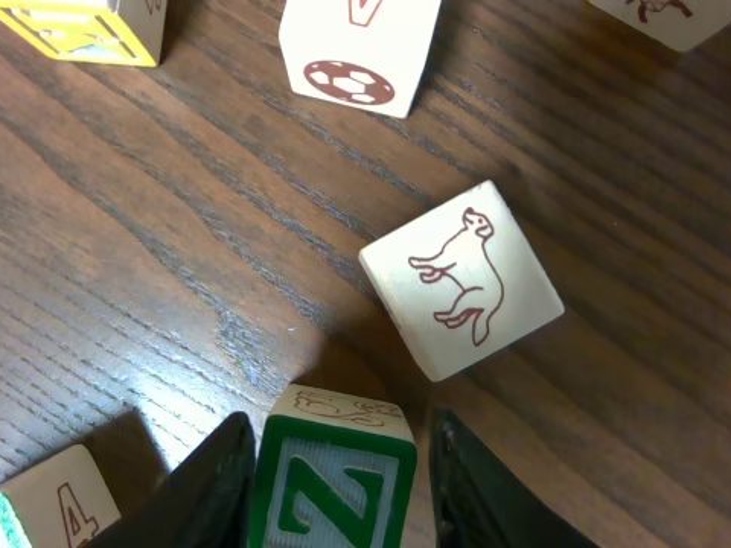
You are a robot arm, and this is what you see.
Between pixel (724, 487) and pixel (355, 483), the one that lies farther from the camera is pixel (724, 487).
Looking through the camera, pixel (189, 49) is about 13 cm away.
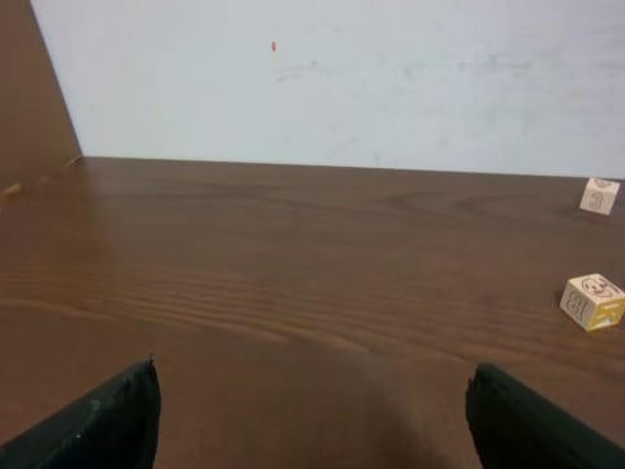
Between pixel (152, 246) and pixel (591, 149), the one that lies farther from the camera is pixel (591, 149).
Looking through the camera, pixel (143, 331) is about 35 cm away.
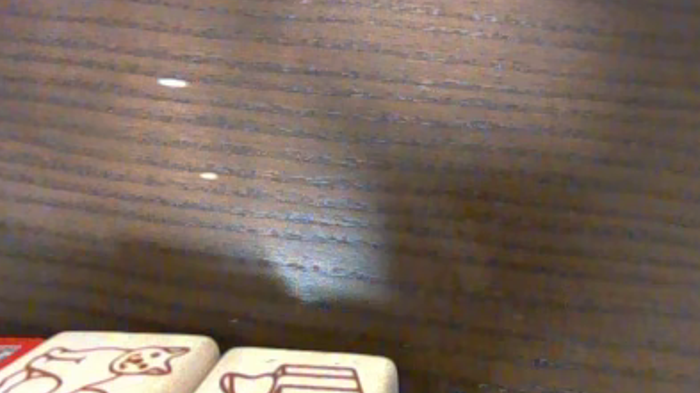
Looking through the camera, pixel (118, 319) is about 11 cm away.
